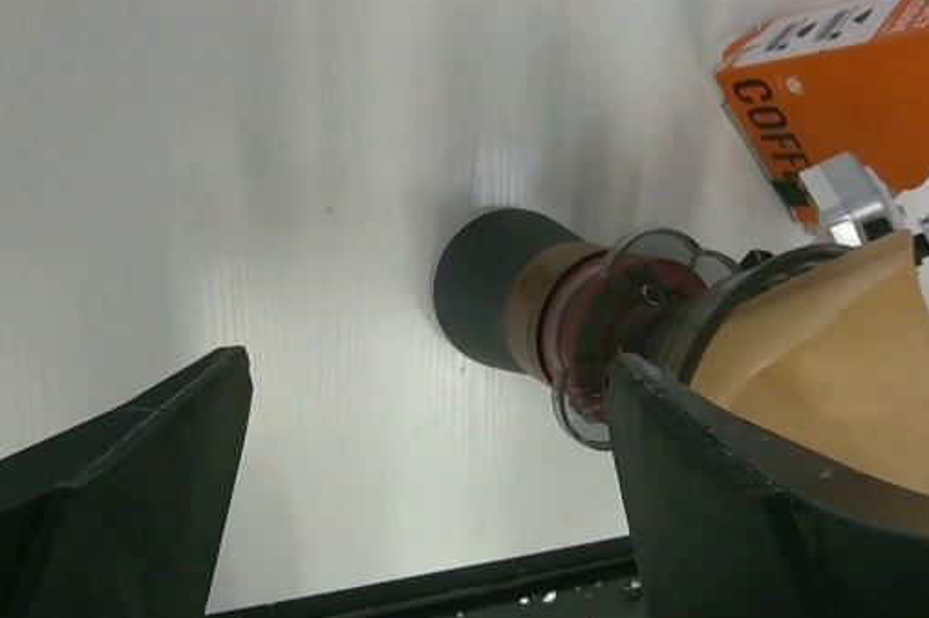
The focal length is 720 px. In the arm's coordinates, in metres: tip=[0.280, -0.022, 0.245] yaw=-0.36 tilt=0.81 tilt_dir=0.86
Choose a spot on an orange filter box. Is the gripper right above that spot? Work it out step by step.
Orange filter box: pixel (871, 77)
Going straight down, the gripper lands at: (275, 265)
Gap right in the picture ≈ 0.281 m
Gap up in the picture ≈ 0.093 m
Picture right, in the arm's axes = (cos(yaw), sin(yaw)) = (cos(-0.36), sin(-0.36)) = (0.936, -0.352)
Picture up, in the arm's axes = (-sin(yaw), cos(yaw)) = (0.352, 0.936)
Move = gap right × picture right + gap up × picture up = 0.281 × (0.936, -0.352) + 0.093 × (0.352, 0.936) = (0.296, -0.012) m
New position = tip + move = (0.280, -0.022) + (0.296, -0.012) = (0.576, -0.034) m
Length of the move = √(0.296² + (-0.012)²) = 0.296 m
Lined up (within 0.02 m)? 0.296 ≥ 0.02, so no
